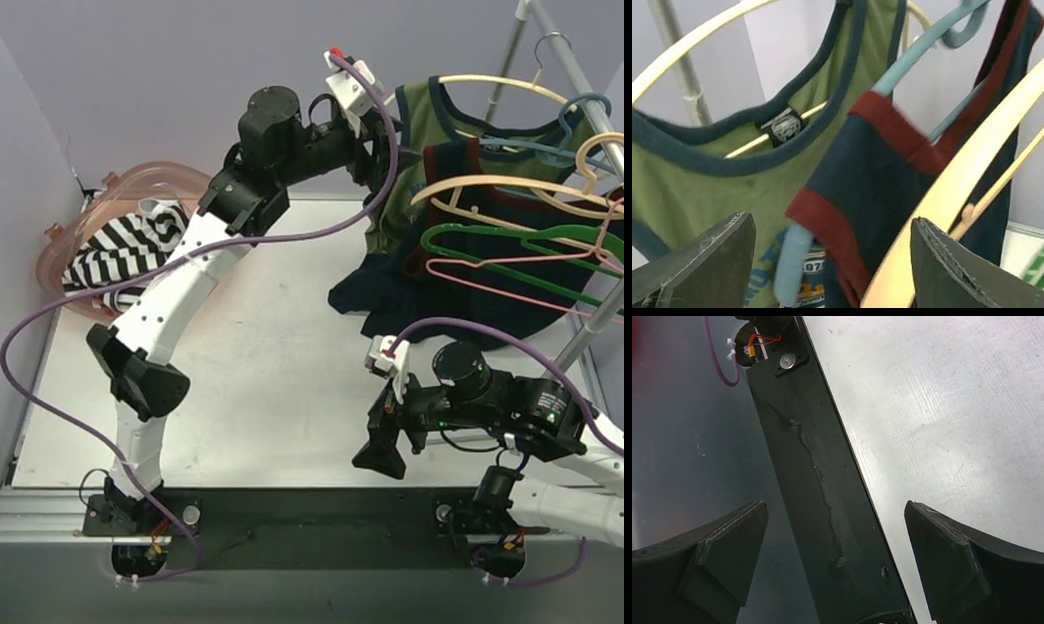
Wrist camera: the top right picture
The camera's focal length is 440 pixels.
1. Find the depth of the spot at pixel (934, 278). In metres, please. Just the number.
0.105
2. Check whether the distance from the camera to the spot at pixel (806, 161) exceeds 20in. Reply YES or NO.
NO.
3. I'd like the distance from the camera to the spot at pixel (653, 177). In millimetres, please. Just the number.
301
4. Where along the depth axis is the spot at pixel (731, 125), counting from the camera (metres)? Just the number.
0.365
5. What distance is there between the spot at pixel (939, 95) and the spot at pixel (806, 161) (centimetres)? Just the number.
35.3
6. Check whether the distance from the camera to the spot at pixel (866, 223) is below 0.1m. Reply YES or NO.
NO.
